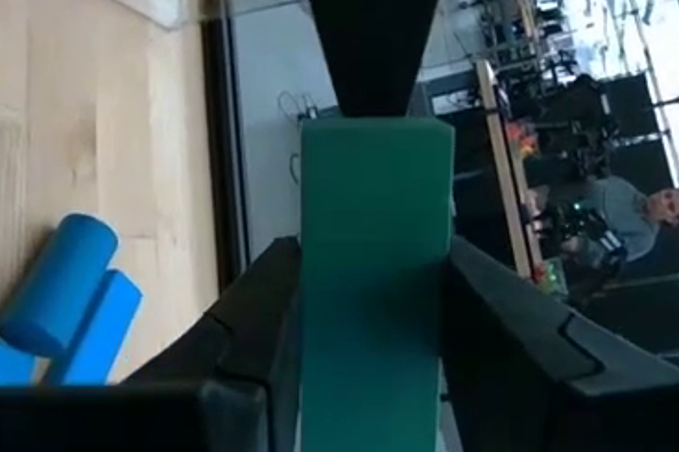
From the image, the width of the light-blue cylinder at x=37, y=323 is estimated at 1 inch.
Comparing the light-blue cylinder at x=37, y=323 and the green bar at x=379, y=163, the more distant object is the light-blue cylinder.
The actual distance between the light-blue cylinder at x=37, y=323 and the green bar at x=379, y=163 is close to 8 inches.
